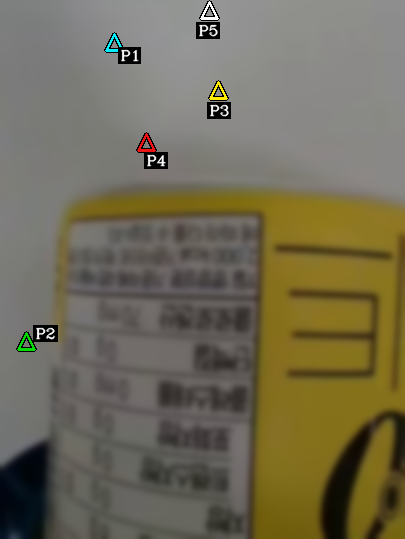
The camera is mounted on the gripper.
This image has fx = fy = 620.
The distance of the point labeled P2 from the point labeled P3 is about 2.7 in.
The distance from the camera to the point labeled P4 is 5.4 in.
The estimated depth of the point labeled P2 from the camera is 5.4 in.
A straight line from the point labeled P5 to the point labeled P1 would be 0.9 in long.
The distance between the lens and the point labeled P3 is 5.3 in.
